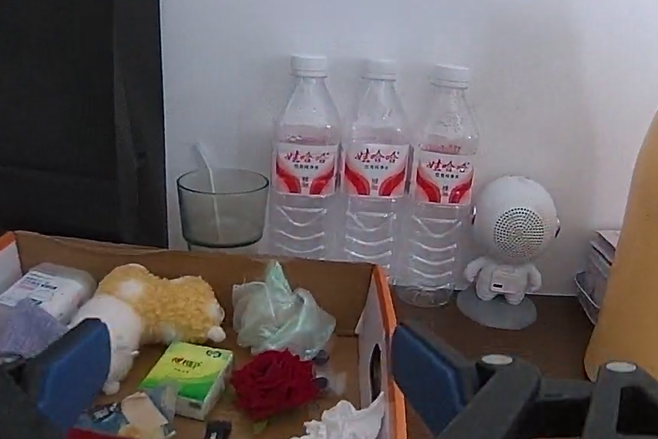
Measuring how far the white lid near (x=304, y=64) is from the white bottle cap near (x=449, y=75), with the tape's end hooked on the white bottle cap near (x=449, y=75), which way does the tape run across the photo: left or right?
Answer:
left
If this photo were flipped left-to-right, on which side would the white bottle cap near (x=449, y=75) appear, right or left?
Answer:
left
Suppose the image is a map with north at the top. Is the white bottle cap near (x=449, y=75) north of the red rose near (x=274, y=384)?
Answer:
yes
